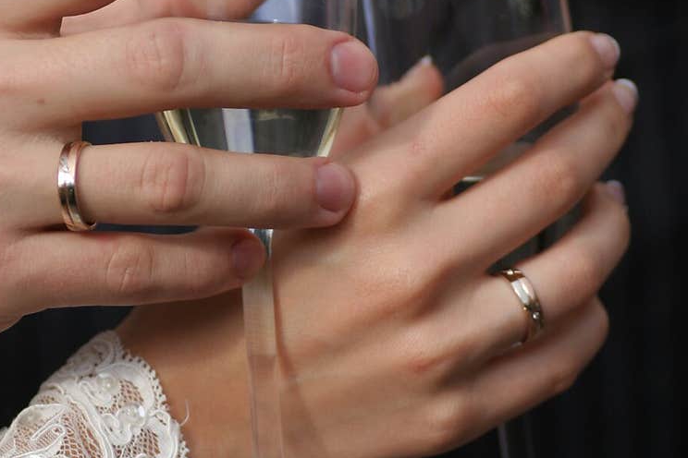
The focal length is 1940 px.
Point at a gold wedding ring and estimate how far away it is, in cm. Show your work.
Pixel: (71, 187)
Edge pixels: (67, 141), (74, 229)
Span in the image = sqrt((74 - 67)**2 + (229 - 141)**2) = 88 px
Actual span ~ 2.1 cm
Depth = focal length * actual span / span in the image = 1940 * 2.1 / 88 = 46.3 cm
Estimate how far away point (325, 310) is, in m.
0.523
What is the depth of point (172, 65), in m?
0.447
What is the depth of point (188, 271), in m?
0.485
